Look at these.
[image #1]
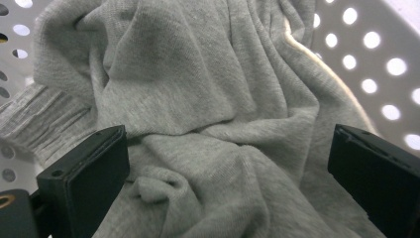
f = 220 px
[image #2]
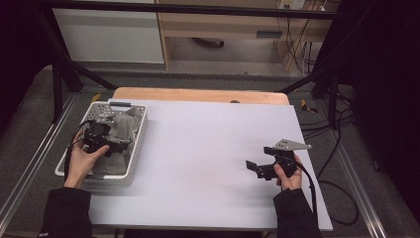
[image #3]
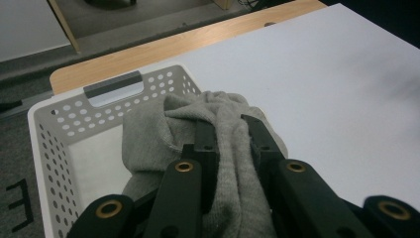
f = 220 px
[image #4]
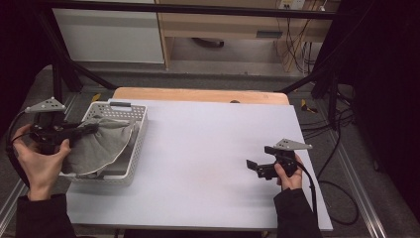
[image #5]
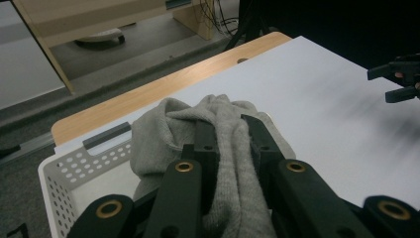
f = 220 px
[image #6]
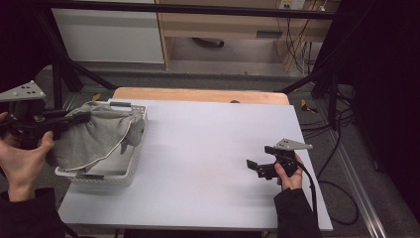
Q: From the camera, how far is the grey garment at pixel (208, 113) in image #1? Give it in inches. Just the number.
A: 3.9
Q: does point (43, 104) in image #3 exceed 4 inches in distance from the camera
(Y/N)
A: Y
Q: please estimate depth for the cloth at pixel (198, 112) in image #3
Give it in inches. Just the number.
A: 4.4
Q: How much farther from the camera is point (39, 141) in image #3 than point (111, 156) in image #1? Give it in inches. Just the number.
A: 6.3
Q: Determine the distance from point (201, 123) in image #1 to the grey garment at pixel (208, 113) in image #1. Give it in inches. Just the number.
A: 0.2
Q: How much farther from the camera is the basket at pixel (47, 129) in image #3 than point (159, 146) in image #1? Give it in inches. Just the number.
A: 6.9
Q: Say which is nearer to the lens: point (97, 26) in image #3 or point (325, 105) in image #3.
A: point (325, 105) in image #3
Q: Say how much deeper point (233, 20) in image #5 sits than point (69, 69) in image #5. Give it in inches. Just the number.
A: 17.7
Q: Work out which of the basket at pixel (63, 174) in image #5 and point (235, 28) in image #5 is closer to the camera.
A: basket at pixel (63, 174) in image #5
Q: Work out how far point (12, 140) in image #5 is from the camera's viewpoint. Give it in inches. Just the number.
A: 49.5
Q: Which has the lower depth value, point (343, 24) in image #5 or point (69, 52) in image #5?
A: point (343, 24) in image #5
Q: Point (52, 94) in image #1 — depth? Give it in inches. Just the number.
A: 4.3
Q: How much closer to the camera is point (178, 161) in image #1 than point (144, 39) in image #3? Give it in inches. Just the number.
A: 56.3
